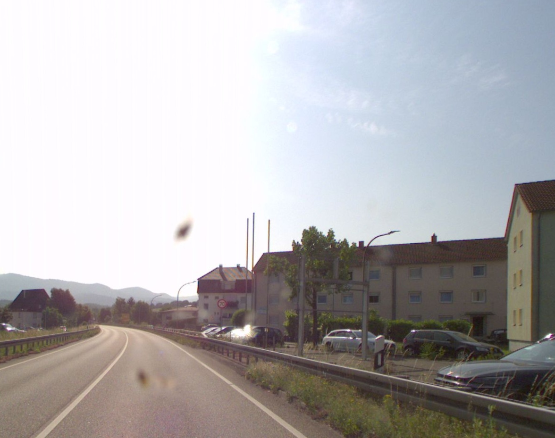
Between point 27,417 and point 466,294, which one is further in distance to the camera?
point 466,294

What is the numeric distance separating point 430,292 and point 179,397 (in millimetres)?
49248

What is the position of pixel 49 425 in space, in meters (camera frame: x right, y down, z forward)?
(-3.28, 2.92, 5.73)

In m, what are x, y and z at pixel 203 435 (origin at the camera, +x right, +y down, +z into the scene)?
(-0.92, 2.77, 5.60)

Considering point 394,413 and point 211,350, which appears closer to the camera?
point 394,413

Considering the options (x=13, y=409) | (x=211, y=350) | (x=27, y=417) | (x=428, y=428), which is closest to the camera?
(x=428, y=428)

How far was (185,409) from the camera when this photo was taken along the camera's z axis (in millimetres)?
7413

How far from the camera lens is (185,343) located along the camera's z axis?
3010cm

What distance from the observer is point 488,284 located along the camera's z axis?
53.2m

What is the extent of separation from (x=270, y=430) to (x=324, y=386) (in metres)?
2.25

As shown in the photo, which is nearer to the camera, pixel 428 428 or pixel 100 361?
pixel 428 428

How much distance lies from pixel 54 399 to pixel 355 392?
5601 millimetres

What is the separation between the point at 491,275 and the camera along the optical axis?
53.4 metres

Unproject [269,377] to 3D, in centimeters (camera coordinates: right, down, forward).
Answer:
(-17, 359, 1047)

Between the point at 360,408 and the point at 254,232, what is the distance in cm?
2202

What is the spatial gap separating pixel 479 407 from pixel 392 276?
2042 inches

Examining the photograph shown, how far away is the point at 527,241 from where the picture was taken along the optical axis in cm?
3504

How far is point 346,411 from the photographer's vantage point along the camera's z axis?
647 centimetres

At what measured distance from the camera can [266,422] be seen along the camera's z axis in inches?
263

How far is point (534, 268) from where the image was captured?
32.3m

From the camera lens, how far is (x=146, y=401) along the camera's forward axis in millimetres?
7920

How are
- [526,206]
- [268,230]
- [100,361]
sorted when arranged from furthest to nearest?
[526,206], [268,230], [100,361]

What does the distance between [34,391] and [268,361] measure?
6418mm
